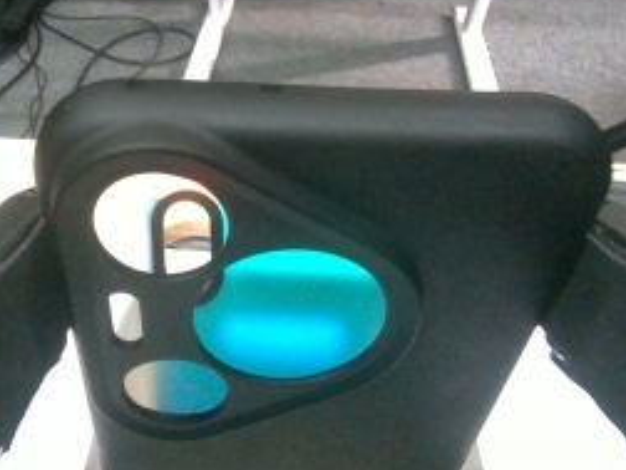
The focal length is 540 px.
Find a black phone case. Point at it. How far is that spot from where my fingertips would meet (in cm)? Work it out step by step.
Where the fingertips would meet: pixel (287, 211), depth ≈ 11.2 cm
Black phone case: pixel (316, 294), depth ≈ 8.3 cm
Forward = object depth − fingertip depth = 8.3 − 11.2 = -2.9 cm
Right of the fingertips ≈ 0.2 cm
Down from the fingertips ≈ 1.1 cm
Total distance = √(forward² + right² + down²) = √((-2.9)² + 0.2² + 1.1²) = 3.1 cm
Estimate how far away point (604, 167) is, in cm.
7.2
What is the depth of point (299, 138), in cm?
7.0
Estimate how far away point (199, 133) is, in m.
0.07
